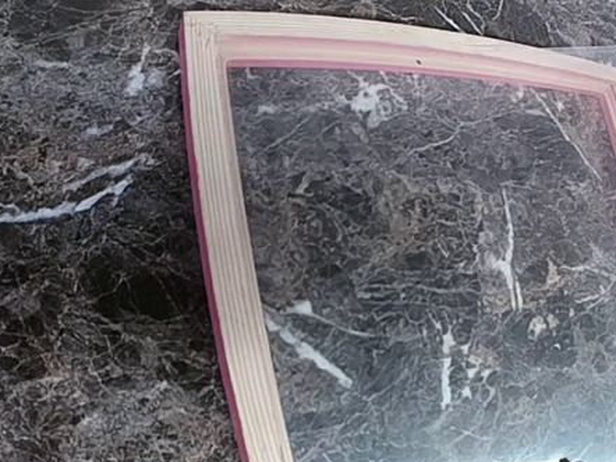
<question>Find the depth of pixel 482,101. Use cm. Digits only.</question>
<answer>27.2</answer>
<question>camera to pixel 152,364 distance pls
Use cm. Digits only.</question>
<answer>18.2</answer>
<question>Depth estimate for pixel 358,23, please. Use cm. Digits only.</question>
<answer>22.5</answer>
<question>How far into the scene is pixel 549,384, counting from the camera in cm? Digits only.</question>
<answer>24.9</answer>
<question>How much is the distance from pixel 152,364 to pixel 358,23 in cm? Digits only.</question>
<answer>18.6</answer>
